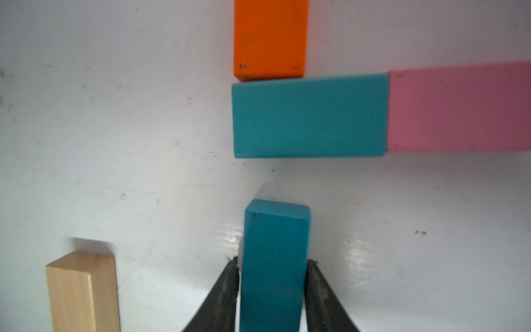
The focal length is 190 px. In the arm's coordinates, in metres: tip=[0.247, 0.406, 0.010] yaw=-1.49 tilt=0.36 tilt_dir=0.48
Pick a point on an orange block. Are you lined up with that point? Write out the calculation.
Orange block: pixel (270, 22)
Going straight down, the gripper lands at: (275, 273)
Gap right in the image: about -0.002 m
Gap up in the image: about 0.102 m
Image right, in the arm's axes = (cos(yaw), sin(yaw)) = (cos(-1.49), sin(-1.49)) = (0.081, -0.997)
Image up, in the arm's axes = (-sin(yaw), cos(yaw)) = (0.997, 0.081)
Move = gap right * image right + gap up * image up = -0.002 * (0.081, -0.997) + 0.102 * (0.997, 0.081) = (0.102, 0.010) m
New position = tip + move = (0.247, 0.406) + (0.102, 0.010) = (0.349, 0.416) m
Length of the move = sqrt(0.102^2 + 0.010^2) = 0.102 m
Lined up (within 0.02 m)? 0.102 >= 0.02, so no
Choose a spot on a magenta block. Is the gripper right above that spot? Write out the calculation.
Magenta block: pixel (458, 108)
Going straight down, the gripper lands at: (275, 273)
Gap right in the image: about 0.065 m
Gap up in the image: about 0.072 m
Image right, in the arm's axes = (cos(yaw), sin(yaw)) = (cos(-1.49), sin(-1.49)) = (0.081, -0.997)
Image up, in the arm's axes = (-sin(yaw), cos(yaw)) = (0.997, 0.081)
Move = gap right * image right + gap up * image up = 0.065 * (0.081, -0.997) + 0.072 * (0.997, 0.081) = (0.077, -0.059) m
New position = tip + move = (0.247, 0.406) + (0.077, -0.059) = (0.324, 0.347) m
Length of the move = sqrt(0.077^2 + (-0.059)^2) = 0.097 m
Lined up (within 0.02 m)? 0.097 >= 0.02, so no
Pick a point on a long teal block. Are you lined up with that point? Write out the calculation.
Long teal block: pixel (323, 116)
Going straight down, the gripper lands at: (275, 273)
Gap right in the image: about 0.020 m
Gap up in the image: about 0.071 m
Image right, in the arm's axes = (cos(yaw), sin(yaw)) = (cos(-1.49), sin(-1.49)) = (0.081, -0.997)
Image up, in the arm's axes = (-sin(yaw), cos(yaw)) = (0.997, 0.081)
Move = gap right * image right + gap up * image up = 0.020 * (0.081, -0.997) + 0.071 * (0.997, 0.081) = (0.072, -0.014) m
New position = tip + move = (0.247, 0.406) + (0.072, -0.014) = (0.319, 0.392) m
Length of the move = sqrt(0.072^2 + (-0.014)^2) = 0.073 m
Lined up (within 0.02 m)? 0.073 >= 0.02, so no
